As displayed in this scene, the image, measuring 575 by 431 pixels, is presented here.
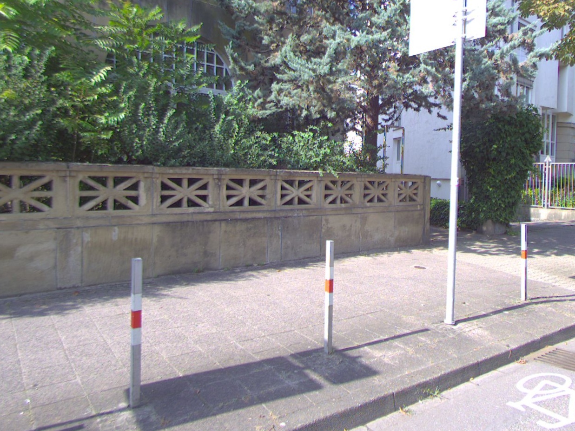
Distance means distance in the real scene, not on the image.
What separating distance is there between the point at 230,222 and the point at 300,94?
2561 millimetres

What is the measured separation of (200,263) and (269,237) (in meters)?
1.17

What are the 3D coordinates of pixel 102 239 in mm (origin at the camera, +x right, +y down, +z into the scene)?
(-2139, 264, 5662)

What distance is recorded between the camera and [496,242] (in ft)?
31.7

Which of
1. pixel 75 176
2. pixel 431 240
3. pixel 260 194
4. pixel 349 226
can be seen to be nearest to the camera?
pixel 75 176

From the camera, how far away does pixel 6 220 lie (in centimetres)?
511

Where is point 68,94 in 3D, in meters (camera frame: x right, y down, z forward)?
(-2.56, -1.38, 5.64)

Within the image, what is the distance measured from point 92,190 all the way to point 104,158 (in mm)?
668

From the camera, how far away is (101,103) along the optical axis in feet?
19.8

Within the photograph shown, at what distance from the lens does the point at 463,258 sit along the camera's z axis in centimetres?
786

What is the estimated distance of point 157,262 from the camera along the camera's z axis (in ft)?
19.8

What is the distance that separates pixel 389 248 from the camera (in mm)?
8532

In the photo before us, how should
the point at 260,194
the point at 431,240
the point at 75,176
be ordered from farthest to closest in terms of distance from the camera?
the point at 431,240, the point at 260,194, the point at 75,176

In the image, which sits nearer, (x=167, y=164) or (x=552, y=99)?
(x=167, y=164)

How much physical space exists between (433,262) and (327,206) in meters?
1.95

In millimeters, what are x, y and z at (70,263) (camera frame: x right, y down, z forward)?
(-2415, 511, 5486)

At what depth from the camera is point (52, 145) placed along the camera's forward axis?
229 inches

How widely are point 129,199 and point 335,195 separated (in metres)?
3.36

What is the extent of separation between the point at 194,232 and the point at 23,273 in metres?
1.92

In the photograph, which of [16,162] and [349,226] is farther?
[349,226]

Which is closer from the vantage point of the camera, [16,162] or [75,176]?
[16,162]

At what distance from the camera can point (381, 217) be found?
8486mm

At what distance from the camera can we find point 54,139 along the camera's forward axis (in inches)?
234
